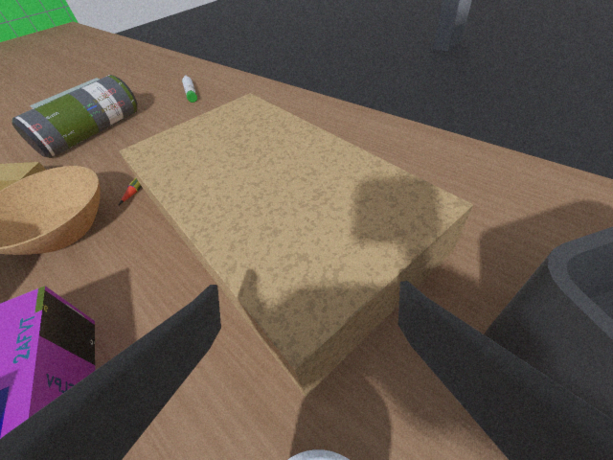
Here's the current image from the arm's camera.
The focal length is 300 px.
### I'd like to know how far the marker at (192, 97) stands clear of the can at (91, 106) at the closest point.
6.7 cm

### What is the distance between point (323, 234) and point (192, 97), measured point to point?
36.9 cm

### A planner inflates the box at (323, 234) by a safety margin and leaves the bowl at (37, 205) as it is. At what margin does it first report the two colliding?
2.8 cm

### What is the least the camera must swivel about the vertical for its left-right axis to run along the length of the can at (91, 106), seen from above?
56°

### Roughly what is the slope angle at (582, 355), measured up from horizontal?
90°

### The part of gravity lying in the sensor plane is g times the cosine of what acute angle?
48°

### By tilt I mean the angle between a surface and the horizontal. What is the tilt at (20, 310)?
0°

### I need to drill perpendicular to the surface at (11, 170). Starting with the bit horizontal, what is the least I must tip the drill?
90°

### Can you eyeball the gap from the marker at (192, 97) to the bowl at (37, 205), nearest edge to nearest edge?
20.1 cm

